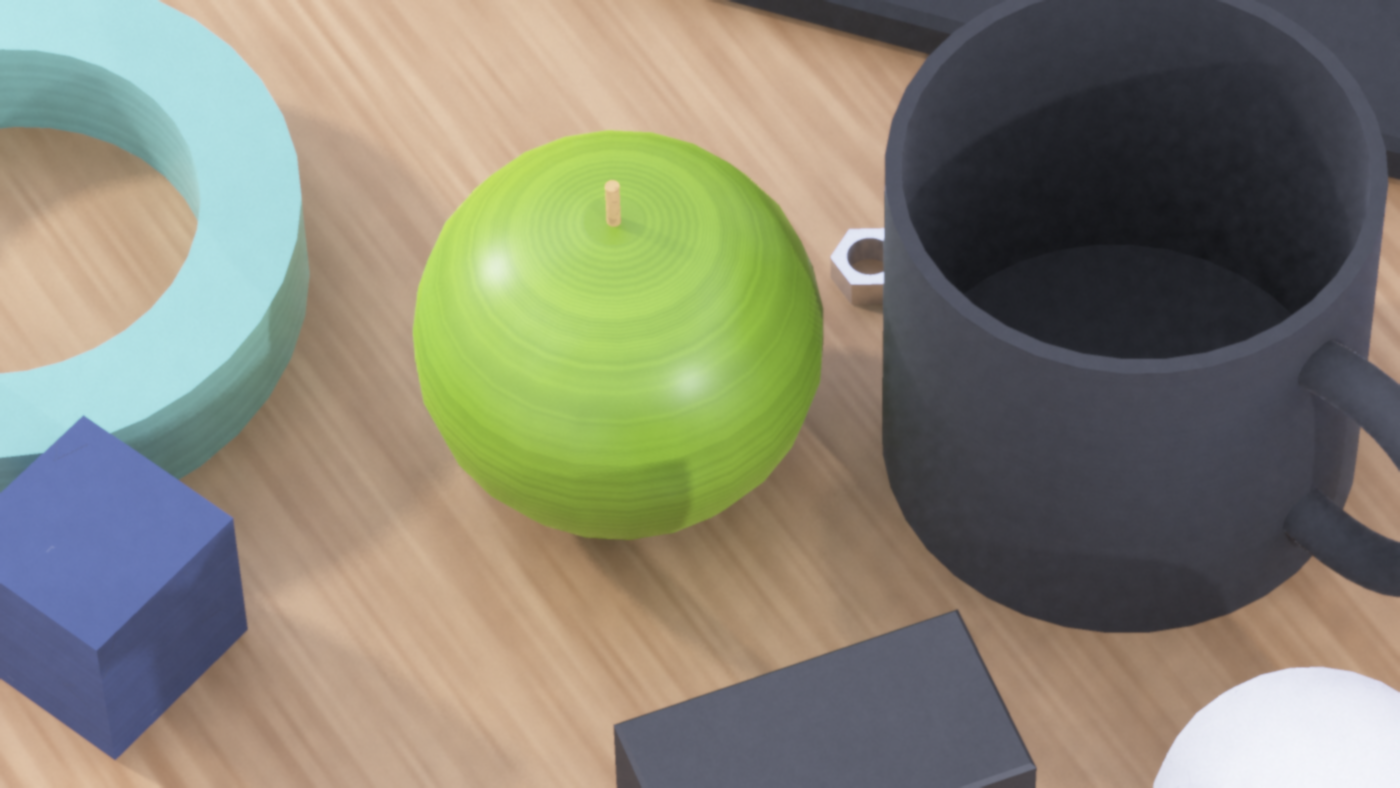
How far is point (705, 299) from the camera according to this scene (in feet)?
3.739

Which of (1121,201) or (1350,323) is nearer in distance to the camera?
(1350,323)

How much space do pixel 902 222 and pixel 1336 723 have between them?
0.117 meters

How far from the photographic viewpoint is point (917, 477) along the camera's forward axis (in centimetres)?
117.1

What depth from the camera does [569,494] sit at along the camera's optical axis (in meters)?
1.150

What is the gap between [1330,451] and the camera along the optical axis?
45.59 inches

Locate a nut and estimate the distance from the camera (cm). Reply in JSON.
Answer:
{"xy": [853, 253], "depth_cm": 122.0}

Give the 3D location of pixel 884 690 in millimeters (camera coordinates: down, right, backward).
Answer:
(50, 31, -1081)

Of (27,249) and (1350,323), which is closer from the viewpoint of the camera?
(1350,323)

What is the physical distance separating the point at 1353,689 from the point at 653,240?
0.484 ft

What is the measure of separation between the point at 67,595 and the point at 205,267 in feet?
0.275

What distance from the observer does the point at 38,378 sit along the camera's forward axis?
118.1cm

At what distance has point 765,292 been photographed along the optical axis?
114.7 centimetres

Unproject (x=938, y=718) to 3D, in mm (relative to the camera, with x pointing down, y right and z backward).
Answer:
(54, 40, -1078)

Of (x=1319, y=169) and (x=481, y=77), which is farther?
(x=481, y=77)

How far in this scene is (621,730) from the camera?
42.42 inches

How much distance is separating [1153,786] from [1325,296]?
0.099 meters

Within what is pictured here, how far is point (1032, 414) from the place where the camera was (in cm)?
112.4
